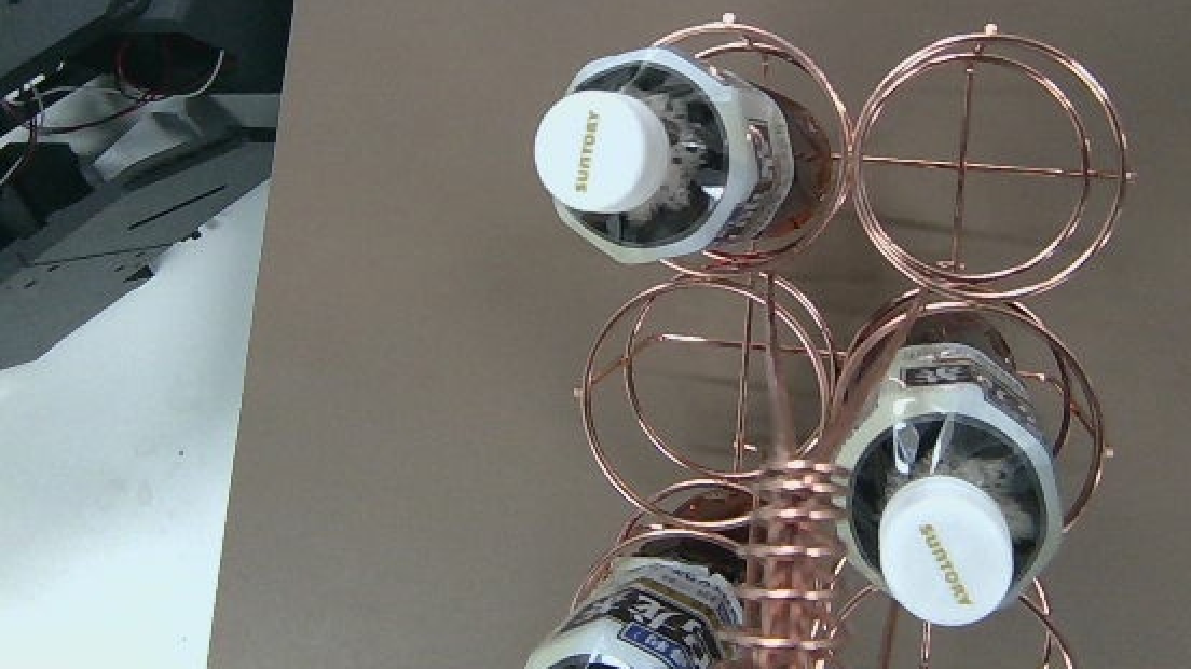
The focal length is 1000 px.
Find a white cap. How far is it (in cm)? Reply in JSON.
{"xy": [946, 540], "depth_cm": 25.7}
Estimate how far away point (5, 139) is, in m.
0.58
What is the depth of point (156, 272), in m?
0.63
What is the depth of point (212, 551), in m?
0.63
